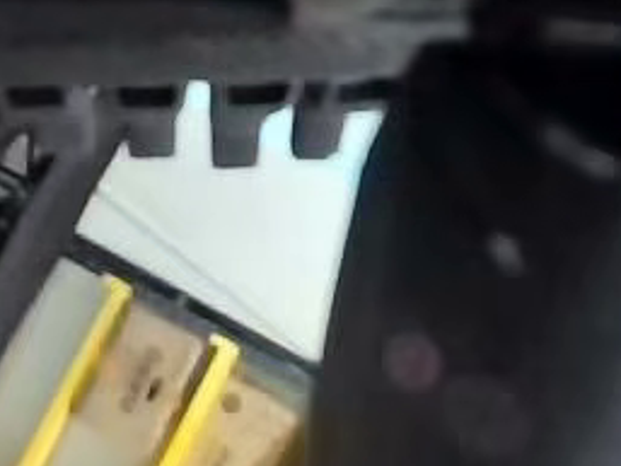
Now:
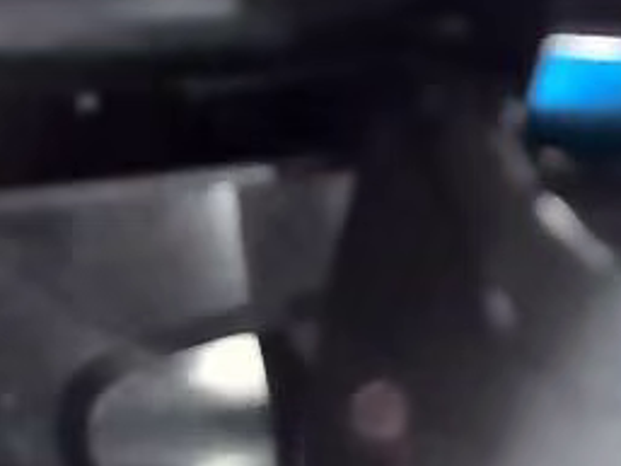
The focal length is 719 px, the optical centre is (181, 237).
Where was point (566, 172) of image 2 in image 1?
on the gripper
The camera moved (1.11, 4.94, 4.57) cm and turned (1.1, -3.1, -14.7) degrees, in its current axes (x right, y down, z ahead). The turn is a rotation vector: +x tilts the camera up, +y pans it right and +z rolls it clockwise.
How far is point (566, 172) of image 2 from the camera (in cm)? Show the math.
In image 1: it moves with the camera, so can't triangulate
Depth ~ 4.2 cm
